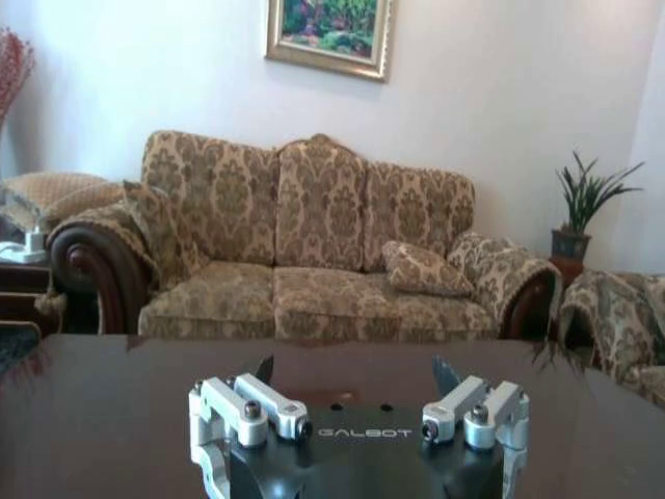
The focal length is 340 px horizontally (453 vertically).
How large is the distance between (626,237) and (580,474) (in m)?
2.944

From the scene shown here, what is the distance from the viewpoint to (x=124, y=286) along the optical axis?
4.329ft

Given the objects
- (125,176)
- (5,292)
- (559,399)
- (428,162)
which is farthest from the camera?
(428,162)

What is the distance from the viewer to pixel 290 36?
6.976 ft

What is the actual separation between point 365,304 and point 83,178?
1.563 m

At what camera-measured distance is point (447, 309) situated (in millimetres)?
1631

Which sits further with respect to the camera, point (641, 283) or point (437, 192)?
point (437, 192)

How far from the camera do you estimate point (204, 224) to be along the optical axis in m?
1.867

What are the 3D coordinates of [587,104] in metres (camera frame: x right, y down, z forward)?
(1.934, -0.847, 2.585)

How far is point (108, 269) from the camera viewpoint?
1295mm

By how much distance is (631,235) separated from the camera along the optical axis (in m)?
2.787

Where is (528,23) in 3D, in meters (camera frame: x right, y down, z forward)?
(1.373, -1.223, 2.405)

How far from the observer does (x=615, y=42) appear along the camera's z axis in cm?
256.3

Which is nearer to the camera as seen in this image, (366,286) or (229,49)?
(366,286)

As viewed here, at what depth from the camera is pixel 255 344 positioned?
99.5 cm

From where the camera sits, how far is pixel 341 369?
92.1cm

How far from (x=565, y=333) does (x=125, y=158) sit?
2547 mm

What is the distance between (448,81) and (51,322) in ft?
7.997

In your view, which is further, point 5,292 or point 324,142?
point 324,142

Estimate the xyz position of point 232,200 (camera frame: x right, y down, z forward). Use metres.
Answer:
(-0.591, -0.217, 1.908)

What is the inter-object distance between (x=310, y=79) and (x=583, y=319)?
1.811 meters

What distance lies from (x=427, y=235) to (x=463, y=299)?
0.477 metres

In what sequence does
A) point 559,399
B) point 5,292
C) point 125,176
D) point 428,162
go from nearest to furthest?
point 559,399
point 5,292
point 125,176
point 428,162
